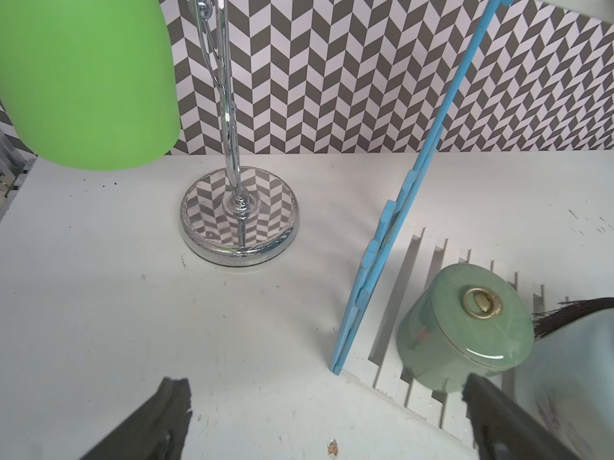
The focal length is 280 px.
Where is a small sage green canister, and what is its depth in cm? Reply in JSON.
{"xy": [465, 329], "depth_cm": 21.9}
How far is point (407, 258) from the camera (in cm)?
37.2
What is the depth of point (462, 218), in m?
0.43
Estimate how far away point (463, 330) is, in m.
0.22
